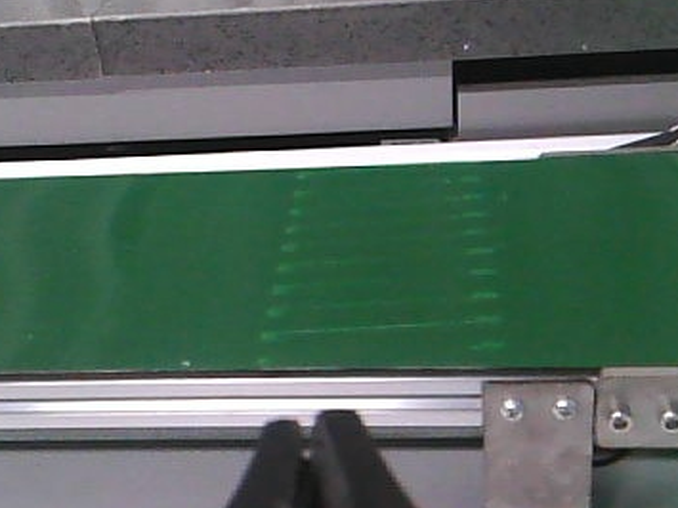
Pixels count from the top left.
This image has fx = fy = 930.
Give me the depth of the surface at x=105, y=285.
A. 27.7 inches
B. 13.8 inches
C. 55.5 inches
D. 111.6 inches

B

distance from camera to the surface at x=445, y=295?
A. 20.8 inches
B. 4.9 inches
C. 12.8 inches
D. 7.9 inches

C

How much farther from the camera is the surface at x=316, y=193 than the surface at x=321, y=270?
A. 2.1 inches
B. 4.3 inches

A

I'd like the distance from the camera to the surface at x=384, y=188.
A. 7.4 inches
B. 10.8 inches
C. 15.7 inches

C

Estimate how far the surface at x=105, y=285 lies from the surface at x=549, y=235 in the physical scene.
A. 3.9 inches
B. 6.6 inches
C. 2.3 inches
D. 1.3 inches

B

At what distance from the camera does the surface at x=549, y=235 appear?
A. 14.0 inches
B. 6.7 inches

A

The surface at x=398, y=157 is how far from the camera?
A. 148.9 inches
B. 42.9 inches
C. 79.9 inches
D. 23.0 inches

D

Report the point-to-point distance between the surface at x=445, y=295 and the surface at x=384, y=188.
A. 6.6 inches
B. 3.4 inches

B

